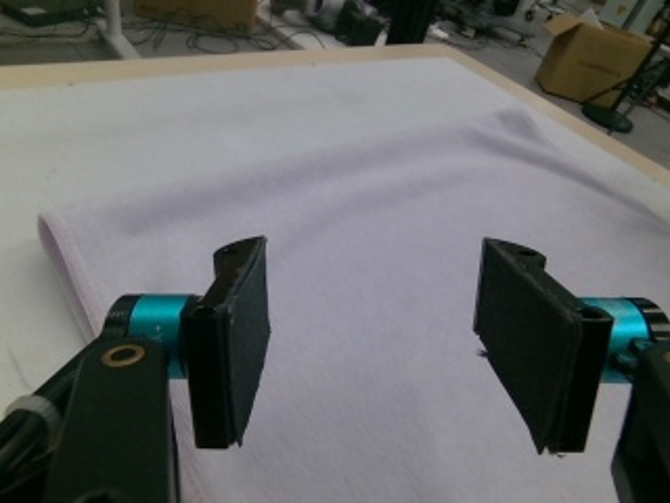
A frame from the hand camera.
Input: What's the camera depth reading for the point at (122, 107)?
A) 11 in
B) 6 in
Output: A) 11 in
Input: How far is the point at (421, 269) from where the picture was taken?
A) 4 in
B) 15 in
C) 6 in
D) 10 in
Output: D) 10 in
Input: does the point at (3, 348) sit further than 4 in away from the lens
A) Yes
B) No
Output: A) Yes
Input: how much behind the point at (26, 447) is the point at (438, 369)
A) 26 in
B) 3 in
C) 5 in
D) 12 in
Output: C) 5 in
Input: Can you measure the point at (26, 447) to the point at (3, 348)?
A) 8 in
B) 5 in
Output: B) 5 in
Input: Is the camera closer to the point at (476, 107) than to the point at (564, 177)?
A) No
B) Yes
Output: A) No
